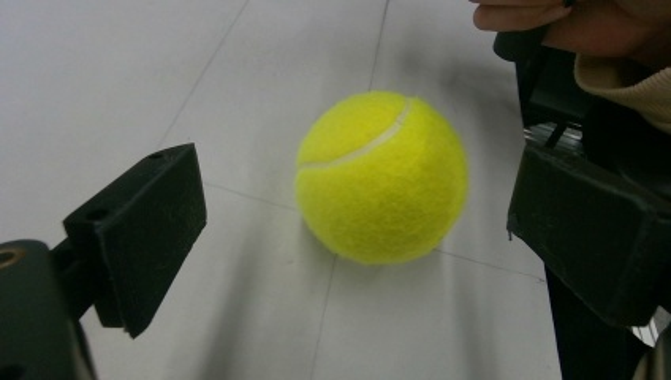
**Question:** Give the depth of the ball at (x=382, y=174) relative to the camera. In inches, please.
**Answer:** 4.3

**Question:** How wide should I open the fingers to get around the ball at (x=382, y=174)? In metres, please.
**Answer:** 0.061

